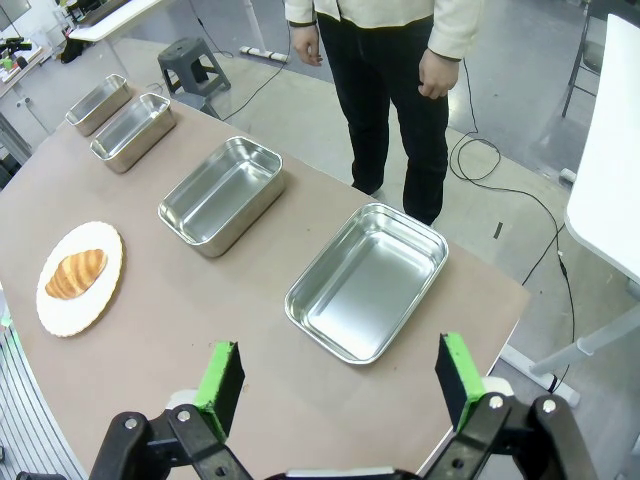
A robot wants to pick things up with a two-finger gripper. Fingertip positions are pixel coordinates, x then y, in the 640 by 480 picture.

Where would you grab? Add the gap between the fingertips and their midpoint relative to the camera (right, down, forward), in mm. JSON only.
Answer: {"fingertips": [[306, 260], [354, 265]], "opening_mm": 61, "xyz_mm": [12, 20, 453]}

